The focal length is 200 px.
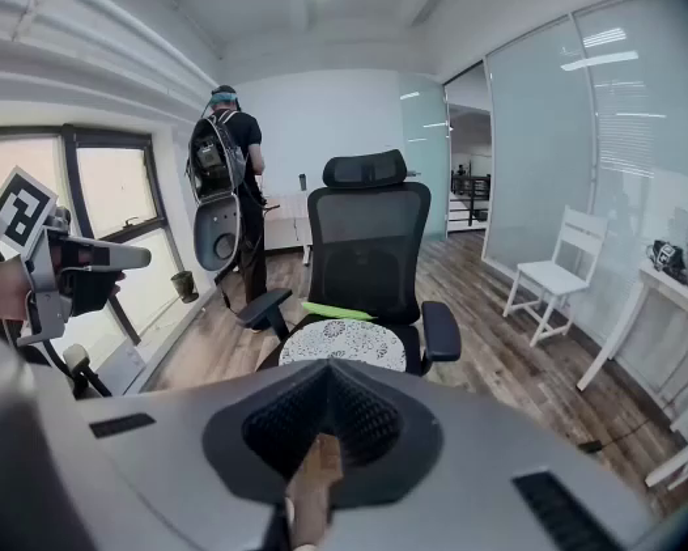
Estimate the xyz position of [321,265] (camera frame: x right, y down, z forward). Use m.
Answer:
(-0.098, -0.044, 0.838)

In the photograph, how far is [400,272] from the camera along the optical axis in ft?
2.48

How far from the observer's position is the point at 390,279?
30.31 inches

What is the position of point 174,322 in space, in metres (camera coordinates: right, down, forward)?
(-1.449, 0.434, 1.346)

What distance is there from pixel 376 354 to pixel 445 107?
10.532 feet

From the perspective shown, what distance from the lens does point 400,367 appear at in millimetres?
537

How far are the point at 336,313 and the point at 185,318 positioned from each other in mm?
1501

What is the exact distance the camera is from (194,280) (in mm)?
1668

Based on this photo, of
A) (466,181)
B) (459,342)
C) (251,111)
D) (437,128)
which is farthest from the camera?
(466,181)

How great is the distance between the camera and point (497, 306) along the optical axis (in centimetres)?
138.8

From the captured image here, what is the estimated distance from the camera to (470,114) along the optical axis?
6.803ft

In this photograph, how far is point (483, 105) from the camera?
1584 mm

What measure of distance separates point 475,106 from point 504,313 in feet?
7.80

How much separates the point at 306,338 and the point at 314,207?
54.9 cm

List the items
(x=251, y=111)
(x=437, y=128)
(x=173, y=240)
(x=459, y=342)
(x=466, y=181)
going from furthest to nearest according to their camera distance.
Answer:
(x=466, y=181), (x=437, y=128), (x=251, y=111), (x=173, y=240), (x=459, y=342)

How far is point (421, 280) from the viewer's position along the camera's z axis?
186.2cm

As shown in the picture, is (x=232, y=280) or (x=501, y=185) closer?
(x=501, y=185)

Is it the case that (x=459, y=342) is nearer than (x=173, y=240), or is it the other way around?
(x=459, y=342)

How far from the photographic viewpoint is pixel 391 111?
203.5 cm

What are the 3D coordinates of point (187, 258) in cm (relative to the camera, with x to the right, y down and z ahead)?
(-162.0, -15.8, 169.1)

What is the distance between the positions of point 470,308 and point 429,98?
2.69 meters

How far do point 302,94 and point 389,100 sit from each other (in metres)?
1.10
